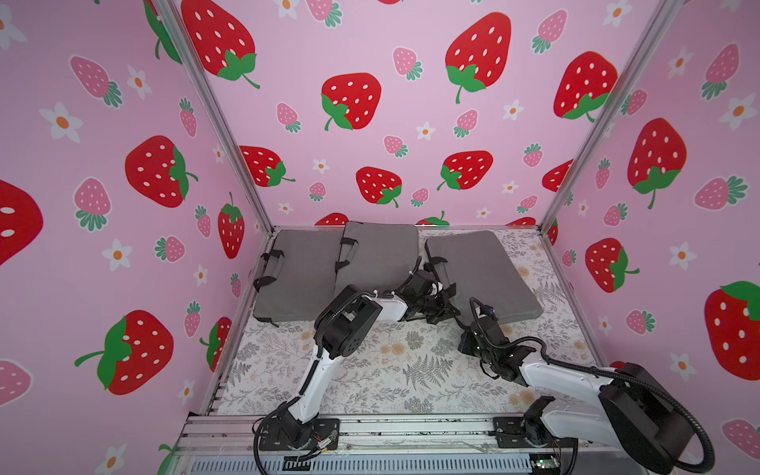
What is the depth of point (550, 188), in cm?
112.5
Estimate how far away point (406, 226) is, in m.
1.213
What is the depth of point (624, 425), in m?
0.431
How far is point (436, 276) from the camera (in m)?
1.044
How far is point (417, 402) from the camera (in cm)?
80.6
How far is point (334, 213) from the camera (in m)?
1.224
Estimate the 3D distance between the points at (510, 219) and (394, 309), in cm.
80.5
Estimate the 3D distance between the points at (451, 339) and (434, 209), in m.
0.537
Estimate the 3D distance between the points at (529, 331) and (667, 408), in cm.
50.3
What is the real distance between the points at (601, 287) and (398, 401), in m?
0.738
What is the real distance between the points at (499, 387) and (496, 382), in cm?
1.4
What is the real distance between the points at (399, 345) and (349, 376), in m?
0.178
